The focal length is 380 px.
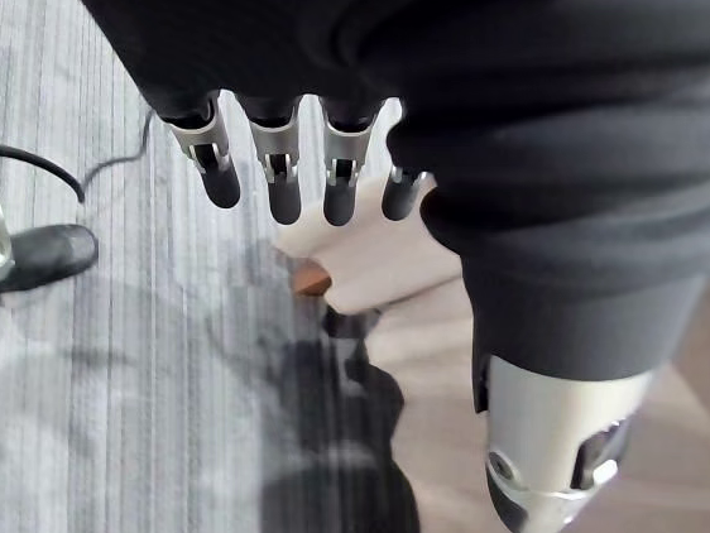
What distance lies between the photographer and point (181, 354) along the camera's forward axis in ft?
1.836

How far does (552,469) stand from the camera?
0.269ft

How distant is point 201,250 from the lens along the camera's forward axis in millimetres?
597

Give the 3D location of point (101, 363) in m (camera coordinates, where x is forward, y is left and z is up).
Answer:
(0.515, 0.338, -0.129)

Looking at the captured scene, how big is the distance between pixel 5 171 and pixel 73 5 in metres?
0.271

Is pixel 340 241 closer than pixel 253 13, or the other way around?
pixel 253 13

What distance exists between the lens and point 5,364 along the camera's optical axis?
0.470 meters

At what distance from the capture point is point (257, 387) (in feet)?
1.963

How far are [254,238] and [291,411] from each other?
28.9 centimetres

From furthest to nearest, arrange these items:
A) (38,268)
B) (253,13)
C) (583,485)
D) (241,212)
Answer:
(241,212) > (38,268) > (583,485) > (253,13)

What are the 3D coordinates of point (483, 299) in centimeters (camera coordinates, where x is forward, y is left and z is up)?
(7.3, -2.5, -0.6)

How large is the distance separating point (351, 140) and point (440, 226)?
0.306 feet

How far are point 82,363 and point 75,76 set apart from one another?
1.322 ft

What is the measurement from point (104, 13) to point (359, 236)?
1.374 ft

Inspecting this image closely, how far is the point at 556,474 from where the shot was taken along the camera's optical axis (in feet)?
0.272

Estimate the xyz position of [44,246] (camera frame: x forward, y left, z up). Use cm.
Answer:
(49.3, 39.5, 2.5)

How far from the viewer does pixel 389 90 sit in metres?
0.061

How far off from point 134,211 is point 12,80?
0.734 feet

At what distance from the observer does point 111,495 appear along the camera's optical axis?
49.3cm

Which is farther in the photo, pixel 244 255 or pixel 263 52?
pixel 244 255

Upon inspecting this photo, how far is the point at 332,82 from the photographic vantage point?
0.263ft

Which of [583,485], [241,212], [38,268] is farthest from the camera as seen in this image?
[241,212]
